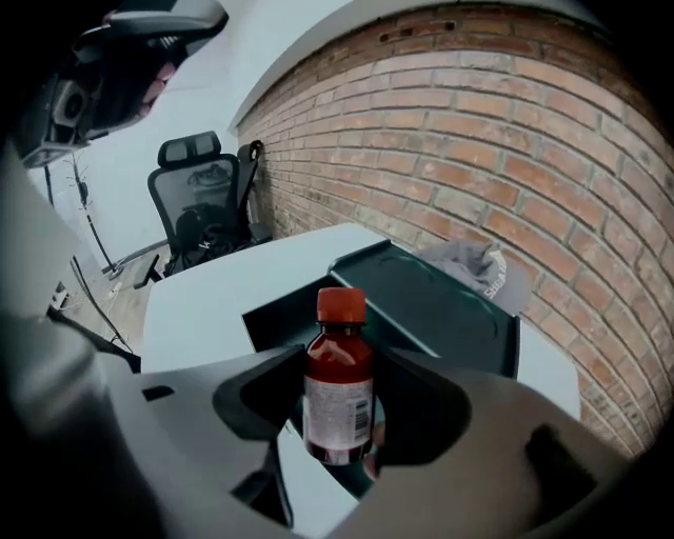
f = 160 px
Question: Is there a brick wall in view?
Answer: Yes, there is a brick wall in view.

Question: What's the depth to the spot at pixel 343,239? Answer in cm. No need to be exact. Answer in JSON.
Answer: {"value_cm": 44}

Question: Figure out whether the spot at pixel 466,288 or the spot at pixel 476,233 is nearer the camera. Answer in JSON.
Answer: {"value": "spot at pixel 466,288"}

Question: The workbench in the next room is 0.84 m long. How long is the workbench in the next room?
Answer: The workbench in the next room is 0.84 m long.

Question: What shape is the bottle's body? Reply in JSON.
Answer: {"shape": "cylindrical"}

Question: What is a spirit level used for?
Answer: A spirit level is used to check whether a surface is level or plumb.

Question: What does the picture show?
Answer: A gripper holds a small reddish-brown bottle above a white table with dark trays, with an office chair and a brick wall behind.

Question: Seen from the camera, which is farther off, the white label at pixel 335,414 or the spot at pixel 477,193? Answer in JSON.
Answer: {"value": "spot at pixel 477,193"}

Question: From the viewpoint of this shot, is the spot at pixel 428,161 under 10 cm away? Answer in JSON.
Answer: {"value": false}

